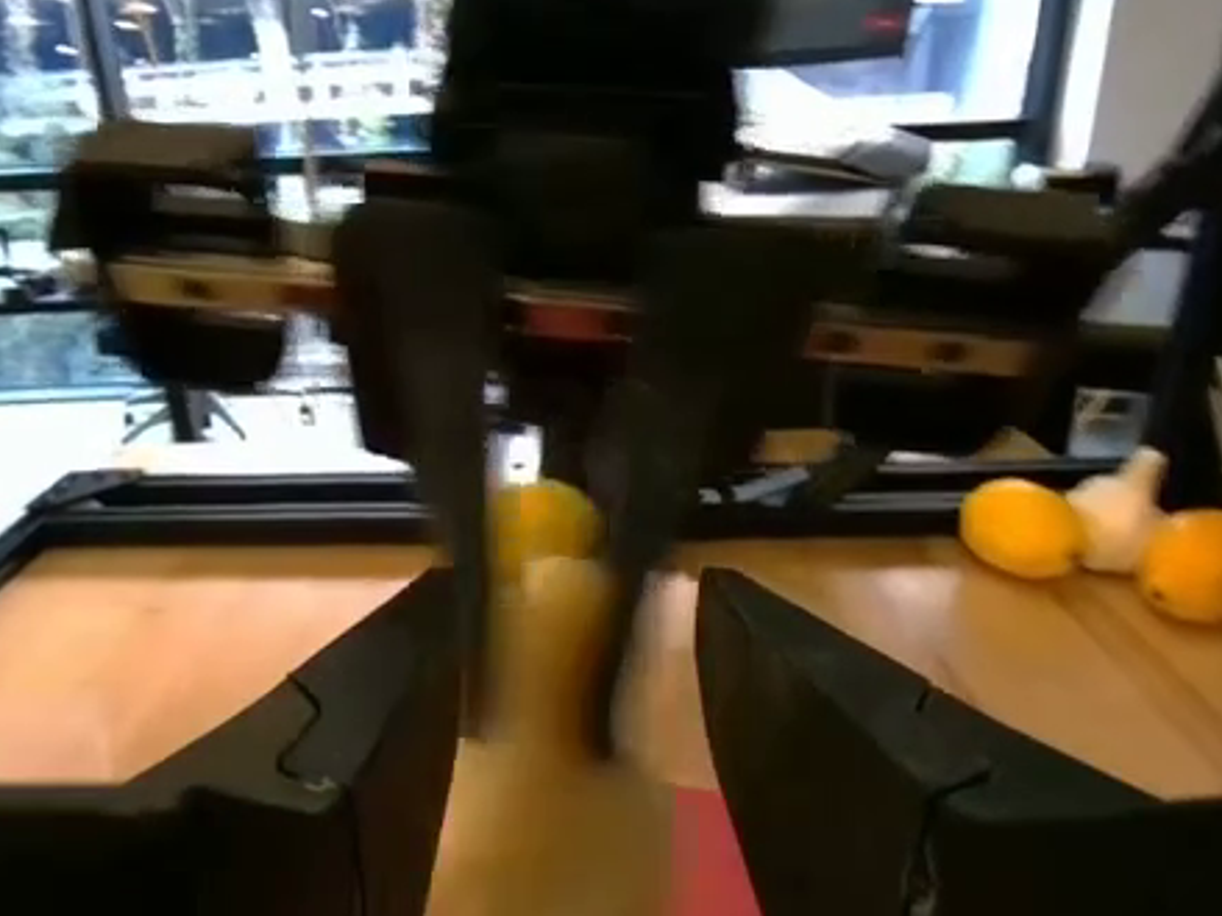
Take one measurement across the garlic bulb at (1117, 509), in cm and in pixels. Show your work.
Real span ≈ 5.8 cm
Opposite edges: (1117, 471), (1117, 572)
Span in the image = 572 − 471 = 101 px
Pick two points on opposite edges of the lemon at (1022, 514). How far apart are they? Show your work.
Real span ≈ 5.7 cm
Opposite edges: (1022, 480), (1022, 577)
Span in the image = 577 − 480 = 97 px
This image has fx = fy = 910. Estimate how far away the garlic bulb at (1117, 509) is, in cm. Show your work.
Distance from the camera = focal length × real span / span in the image = 910 × 5.8 / 101 = 52.3 cm
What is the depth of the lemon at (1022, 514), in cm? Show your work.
Distance from the camera = focal length × real span / span in the image = 910 × 5.7 / 97 = 53.5 cm
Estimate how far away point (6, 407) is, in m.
3.29
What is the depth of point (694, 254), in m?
0.14
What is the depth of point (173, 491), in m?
0.63
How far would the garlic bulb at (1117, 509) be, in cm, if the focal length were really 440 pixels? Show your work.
Distance from the camera = focal length × real span / span in the image = 440 × 5.8 / 101 = 25.3 cm
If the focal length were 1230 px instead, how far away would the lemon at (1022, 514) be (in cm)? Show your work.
Distance from the camera = focal length × real span / span in the image = 1230 × 5.7 / 97 = 72.3 cm
